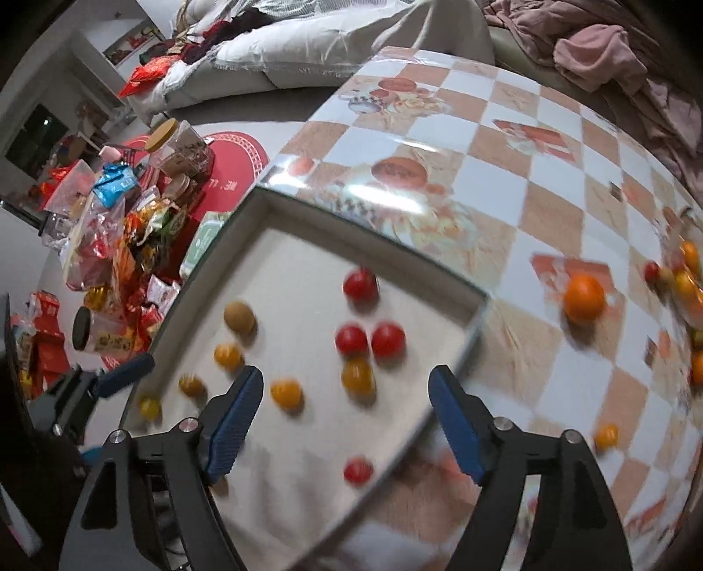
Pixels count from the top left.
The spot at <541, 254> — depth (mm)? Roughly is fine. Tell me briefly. Around 172 millimeters.
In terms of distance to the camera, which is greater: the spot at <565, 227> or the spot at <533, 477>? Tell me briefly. Probably the spot at <565, 227>.
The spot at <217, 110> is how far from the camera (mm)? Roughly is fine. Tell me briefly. Around 1364 millimeters.
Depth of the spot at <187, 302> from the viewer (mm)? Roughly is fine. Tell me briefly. 211 millimeters or so.
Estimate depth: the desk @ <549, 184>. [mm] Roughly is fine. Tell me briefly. Estimated at 185 millimeters.
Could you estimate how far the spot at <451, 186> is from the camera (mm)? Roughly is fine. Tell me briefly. That's 207 millimeters.
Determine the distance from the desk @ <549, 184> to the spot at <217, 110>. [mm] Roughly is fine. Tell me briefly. Just about 1987 millimeters.
